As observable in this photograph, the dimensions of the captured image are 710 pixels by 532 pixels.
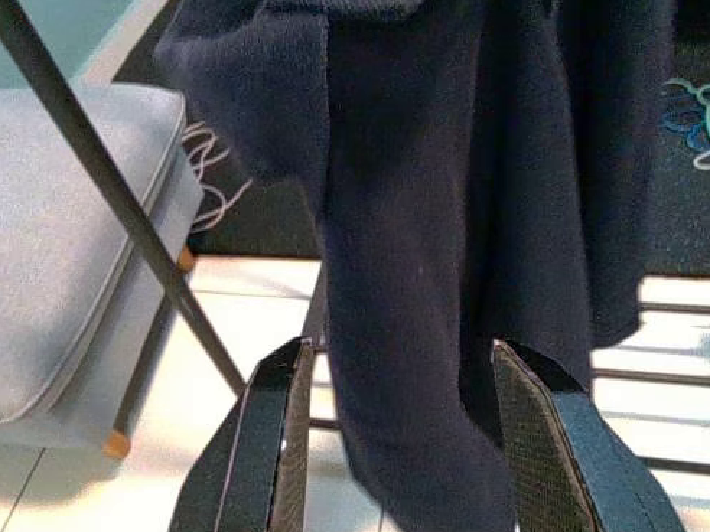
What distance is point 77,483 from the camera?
89.4cm

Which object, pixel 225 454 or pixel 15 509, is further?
pixel 15 509

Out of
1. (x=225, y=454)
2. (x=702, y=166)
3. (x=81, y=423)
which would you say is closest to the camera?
(x=225, y=454)

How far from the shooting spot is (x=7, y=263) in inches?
27.15

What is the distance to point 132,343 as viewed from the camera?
83.6 centimetres

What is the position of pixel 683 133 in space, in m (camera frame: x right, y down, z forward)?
(0.647, -0.262, 1.146)

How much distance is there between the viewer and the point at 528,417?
0.295 feet

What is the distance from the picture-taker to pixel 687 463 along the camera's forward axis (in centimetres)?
74.9

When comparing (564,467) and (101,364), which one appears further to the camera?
(101,364)

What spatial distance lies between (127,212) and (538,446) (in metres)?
0.375

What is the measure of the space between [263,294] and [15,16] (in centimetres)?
78.8

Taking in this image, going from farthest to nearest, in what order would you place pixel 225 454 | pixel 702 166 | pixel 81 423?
pixel 702 166
pixel 81 423
pixel 225 454

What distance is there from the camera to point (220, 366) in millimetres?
560

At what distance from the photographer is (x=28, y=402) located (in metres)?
0.609

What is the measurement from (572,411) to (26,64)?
1.099ft

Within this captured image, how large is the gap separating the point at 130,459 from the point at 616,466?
0.955m

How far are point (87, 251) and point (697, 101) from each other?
46.51 inches

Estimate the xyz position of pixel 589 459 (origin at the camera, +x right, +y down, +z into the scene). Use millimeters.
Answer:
(30, 25, 75)

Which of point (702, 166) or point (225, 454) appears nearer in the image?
point (225, 454)

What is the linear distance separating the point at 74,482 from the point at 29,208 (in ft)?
1.449

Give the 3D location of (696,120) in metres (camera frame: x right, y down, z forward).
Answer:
(0.681, -0.291, 1.162)

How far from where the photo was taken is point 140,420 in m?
0.940

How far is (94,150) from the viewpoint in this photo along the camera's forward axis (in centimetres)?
36.7
